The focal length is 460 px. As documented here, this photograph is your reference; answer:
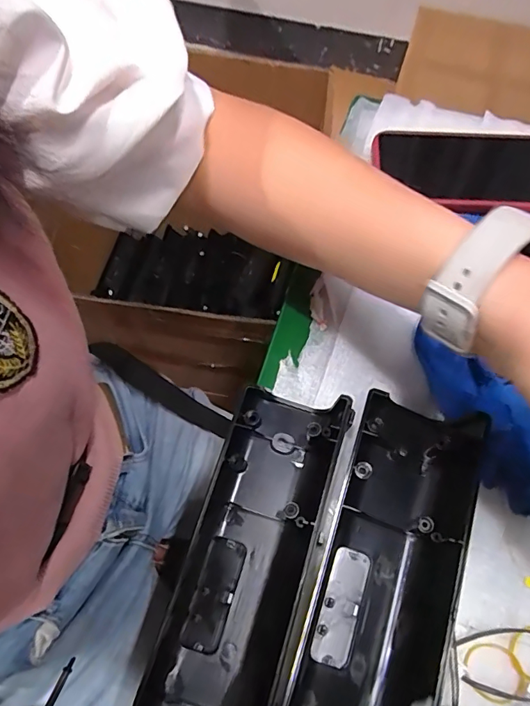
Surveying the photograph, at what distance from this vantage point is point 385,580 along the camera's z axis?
0.239 metres

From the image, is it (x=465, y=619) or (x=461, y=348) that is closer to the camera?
(x=461, y=348)

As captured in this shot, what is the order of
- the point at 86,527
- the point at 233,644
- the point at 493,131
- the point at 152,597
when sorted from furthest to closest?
1. the point at 152,597
2. the point at 493,131
3. the point at 86,527
4. the point at 233,644

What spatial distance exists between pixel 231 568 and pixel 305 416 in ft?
0.340

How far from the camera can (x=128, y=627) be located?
41.4 centimetres

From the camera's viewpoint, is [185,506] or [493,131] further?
[185,506]

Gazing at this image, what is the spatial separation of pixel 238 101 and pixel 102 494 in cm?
30.6

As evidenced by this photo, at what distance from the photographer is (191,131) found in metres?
0.282

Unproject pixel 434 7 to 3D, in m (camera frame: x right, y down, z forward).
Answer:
(0.484, -0.957, 1.463)

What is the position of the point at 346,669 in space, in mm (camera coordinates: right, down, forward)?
(43, 167, 216)

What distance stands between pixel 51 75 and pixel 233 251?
98.4cm

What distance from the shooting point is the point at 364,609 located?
0.760 feet

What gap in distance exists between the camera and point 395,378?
302 mm

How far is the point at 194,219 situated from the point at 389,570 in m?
1.142

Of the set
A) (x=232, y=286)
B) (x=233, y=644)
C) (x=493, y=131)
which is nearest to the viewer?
(x=233, y=644)

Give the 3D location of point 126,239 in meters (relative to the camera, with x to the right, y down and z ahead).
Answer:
(-0.385, -0.302, 1.338)

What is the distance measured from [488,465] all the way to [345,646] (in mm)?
135

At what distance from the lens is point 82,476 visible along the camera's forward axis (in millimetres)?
360

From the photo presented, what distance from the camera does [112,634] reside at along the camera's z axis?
40.0 cm

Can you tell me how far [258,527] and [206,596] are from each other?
48 mm

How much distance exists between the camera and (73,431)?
0.302 meters

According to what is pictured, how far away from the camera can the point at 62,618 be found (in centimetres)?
36.0

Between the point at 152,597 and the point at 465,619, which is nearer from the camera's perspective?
the point at 465,619
